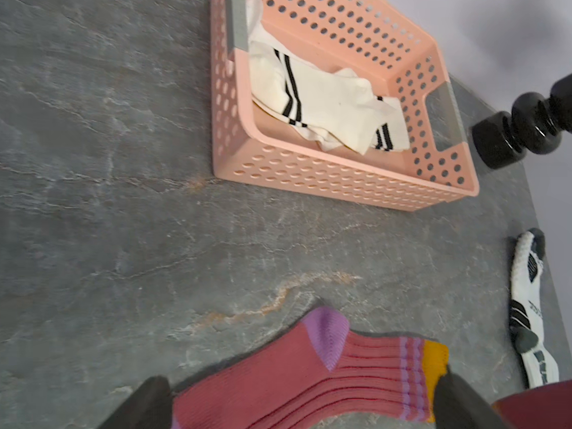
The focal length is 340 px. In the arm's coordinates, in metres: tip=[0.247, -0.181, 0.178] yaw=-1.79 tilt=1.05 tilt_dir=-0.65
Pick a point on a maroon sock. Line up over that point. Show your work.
Maroon sock: at (280, 408)
Going straight down, the gripper lands at: (140, 384)
Offset right in the picture ≈ 0.102 m
Offset up in the picture ≈ -0.016 m
Picture right, in the arm's axes = (cos(yaw), sin(yaw)) = (cos(-1.79), sin(-1.79)) = (-0.217, -0.976)
Picture up, in the arm's axes = (-sin(yaw), cos(yaw)) = (0.976, -0.217)
Move = offset right × picture right + offset up × picture up = 0.102 × (-0.217, -0.976) + (-0.016) × (0.976, -0.217) = (-0.038, -0.096) m
Goal = tip + move = (0.247, -0.181) + (-0.038, -0.096) = (0.209, -0.277) m
Length of the move = √((-0.038)² + (-0.096)²) = 0.103 m
Lined up to begin with (within 0.02 m)? 0.103 ≥ 0.02, so no
